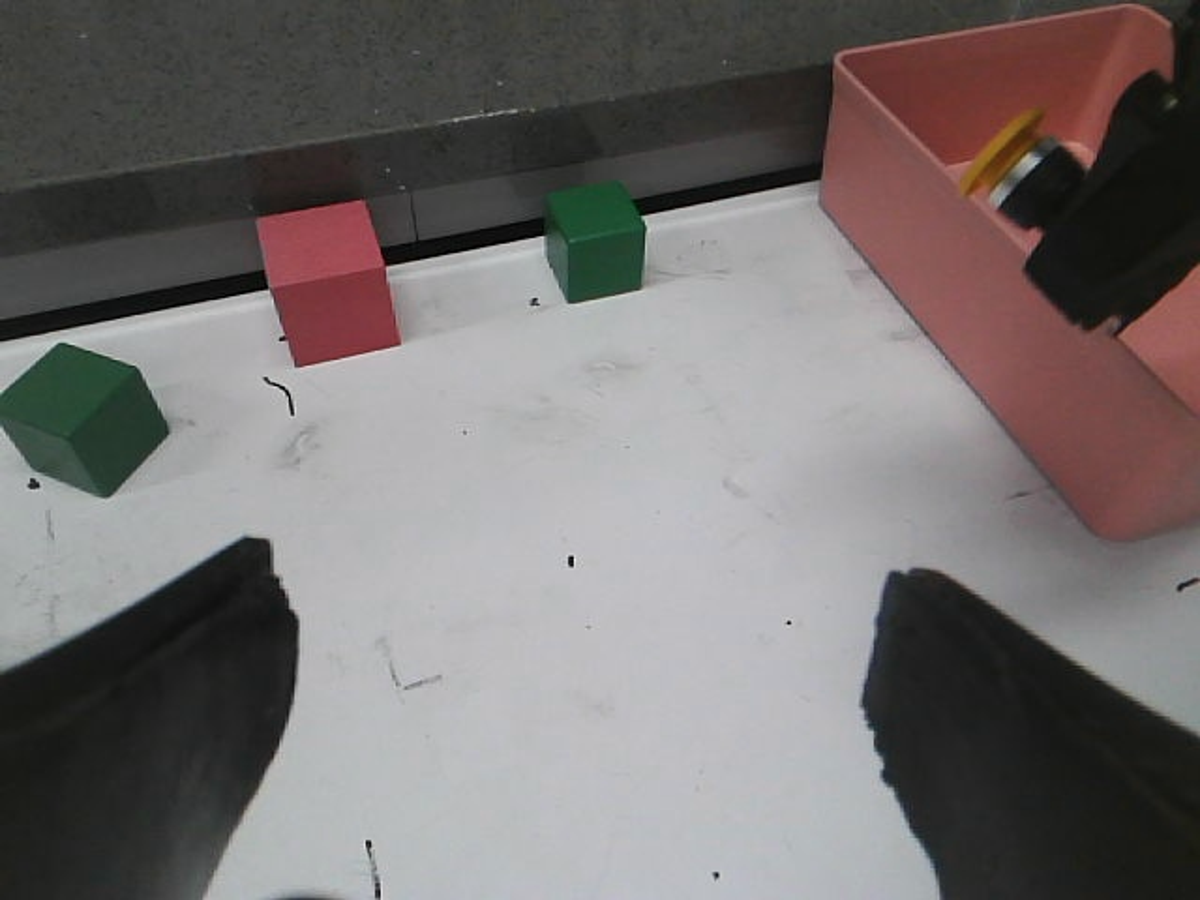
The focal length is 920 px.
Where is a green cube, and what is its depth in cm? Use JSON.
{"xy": [81, 417], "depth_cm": 42.8}
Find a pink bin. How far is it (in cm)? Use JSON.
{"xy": [1101, 411], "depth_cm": 42.4}
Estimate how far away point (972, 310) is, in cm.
49.4
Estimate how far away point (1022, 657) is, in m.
0.084
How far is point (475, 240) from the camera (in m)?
0.599
